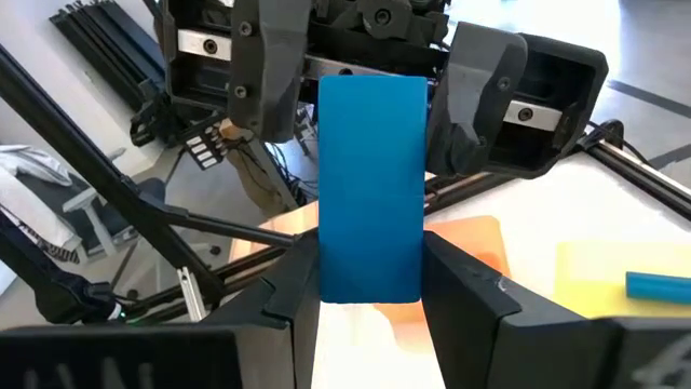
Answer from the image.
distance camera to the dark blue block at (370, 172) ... 9.8 centimetres.
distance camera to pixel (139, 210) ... 56.3 centimetres.
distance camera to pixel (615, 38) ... 246.0 centimetres.
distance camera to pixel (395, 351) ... 47.0 centimetres.
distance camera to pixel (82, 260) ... 205.4 centimetres.
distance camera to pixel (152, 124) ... 148.0 centimetres.
